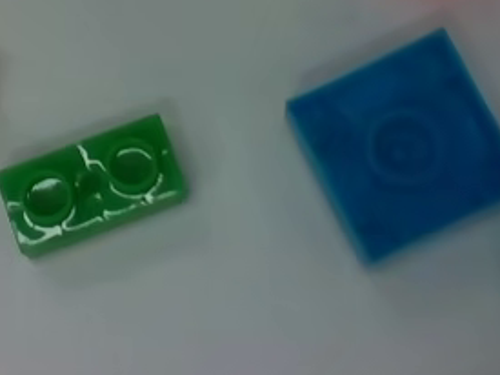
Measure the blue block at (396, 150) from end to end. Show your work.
Real size ≈ 3.3 cm
Edges: (324, 187), (486, 105)
Apparent size = √((486 - 324)² + (187 - 105)²) = 182 px
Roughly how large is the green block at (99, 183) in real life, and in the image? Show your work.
Real size ≈ 3.1 cm
Edges: (9, 217), (175, 156)
Apparent size = √((175 - 9)² + (217 - 156)²) = 177 px
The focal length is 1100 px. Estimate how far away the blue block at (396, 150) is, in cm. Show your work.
Depth = focal length · real size / apparent size = 1100 · 3.3 / 182 = 19.9 cm
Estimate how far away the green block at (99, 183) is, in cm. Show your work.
Depth = focal length · real size / apparent size = 1100 · 3.1 / 177 = 19.3 cm
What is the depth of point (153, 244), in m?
0.200
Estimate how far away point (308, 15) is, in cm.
21.1
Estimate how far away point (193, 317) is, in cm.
19.7
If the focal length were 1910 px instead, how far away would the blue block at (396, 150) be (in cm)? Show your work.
Depth = focal length · real size / apparent size = 1910 · 3.3 / 182 = 34.6 cm
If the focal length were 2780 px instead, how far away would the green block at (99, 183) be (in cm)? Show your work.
Depth = focal length · real size / apparent size = 2780 · 3.1 / 177 = 48.7 cm
